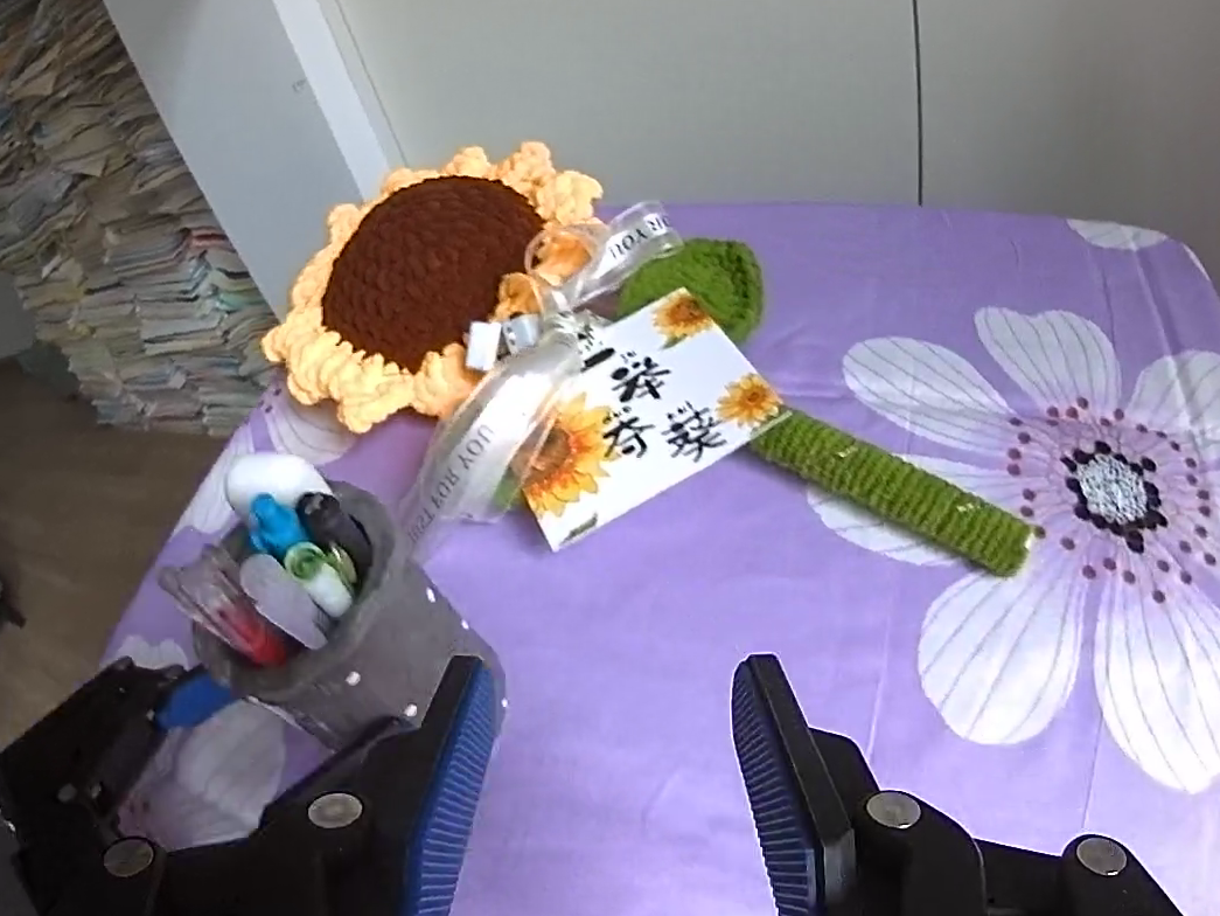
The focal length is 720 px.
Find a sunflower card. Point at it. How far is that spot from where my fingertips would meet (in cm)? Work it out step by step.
Where the fingertips would meet: pixel (622, 685), depth: about 12.9 cm
Sunflower card: pixel (664, 397), depth: about 30.4 cm
Forward = object depth - fingertip depth = 30.4 - 12.9 = 17.5 cm
Right of the fingertips: about 2.0 cm
Down from the fingertips: about -7.4 cm
Total distance = sqrt(forward^2 + right^2 + down^2) = sqrt(17.5^2 + 2.0^2 + (-7.4)^2) = 19.1 cm
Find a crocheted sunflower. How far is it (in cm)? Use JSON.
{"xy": [424, 259], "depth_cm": 34.5}
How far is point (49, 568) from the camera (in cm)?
121.3
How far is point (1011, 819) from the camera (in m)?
0.19
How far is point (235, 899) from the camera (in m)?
0.07
